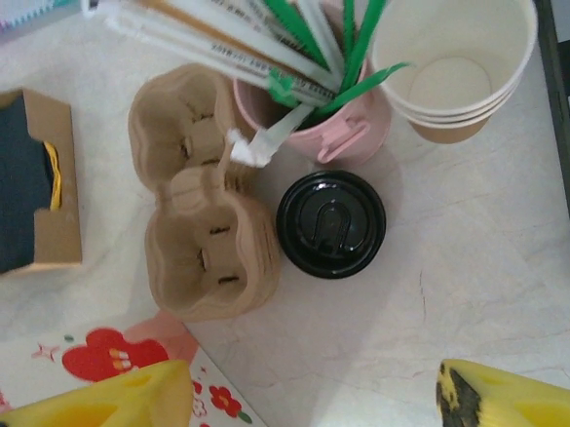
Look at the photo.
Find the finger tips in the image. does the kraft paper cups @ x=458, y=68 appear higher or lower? In the image, the kraft paper cups @ x=458, y=68 appears higher than the finger tips.
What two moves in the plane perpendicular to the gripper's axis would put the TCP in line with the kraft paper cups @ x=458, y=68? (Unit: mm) Move 116 mm right and 58 mm up.
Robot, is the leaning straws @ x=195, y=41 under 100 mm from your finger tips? No.
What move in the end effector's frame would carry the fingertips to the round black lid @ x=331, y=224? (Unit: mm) It's 18 mm right, 65 mm down and 233 mm forward.
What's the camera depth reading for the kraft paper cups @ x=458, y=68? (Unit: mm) The depth is 299 mm.
